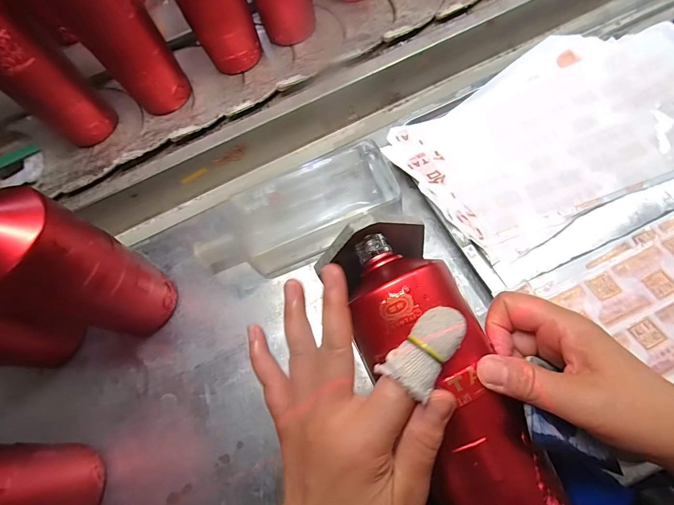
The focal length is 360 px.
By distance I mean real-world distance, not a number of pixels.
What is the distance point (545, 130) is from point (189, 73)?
0.493 m

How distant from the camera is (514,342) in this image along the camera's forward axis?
0.246 meters

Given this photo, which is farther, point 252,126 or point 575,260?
point 252,126

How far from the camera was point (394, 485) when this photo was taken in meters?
0.190

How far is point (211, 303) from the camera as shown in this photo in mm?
406

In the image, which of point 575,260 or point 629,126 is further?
point 629,126

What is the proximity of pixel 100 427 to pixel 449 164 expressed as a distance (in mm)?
467

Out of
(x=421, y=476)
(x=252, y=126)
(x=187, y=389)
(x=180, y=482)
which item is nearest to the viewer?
(x=421, y=476)

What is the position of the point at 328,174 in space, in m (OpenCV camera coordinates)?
(-0.009, -0.085, 0.391)

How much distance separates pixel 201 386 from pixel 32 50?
16.59 inches

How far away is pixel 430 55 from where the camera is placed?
45.6 centimetres

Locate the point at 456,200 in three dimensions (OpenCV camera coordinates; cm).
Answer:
(12.8, -5.6, 38.6)

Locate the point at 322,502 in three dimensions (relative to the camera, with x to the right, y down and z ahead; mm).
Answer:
(-8, 134, 193)

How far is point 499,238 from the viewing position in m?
0.368

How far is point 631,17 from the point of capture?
45.5 cm

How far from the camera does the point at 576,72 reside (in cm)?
42.6

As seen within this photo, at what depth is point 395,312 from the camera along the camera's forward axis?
0.222 metres

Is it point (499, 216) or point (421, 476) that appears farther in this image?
point (499, 216)

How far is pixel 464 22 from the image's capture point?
18.02 inches

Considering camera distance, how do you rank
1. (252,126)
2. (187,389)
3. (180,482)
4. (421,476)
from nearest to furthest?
(421,476) < (180,482) < (187,389) < (252,126)

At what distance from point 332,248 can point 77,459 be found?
0.306m

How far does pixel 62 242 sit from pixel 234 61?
1.117 ft

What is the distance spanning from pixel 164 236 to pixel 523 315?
1.352ft
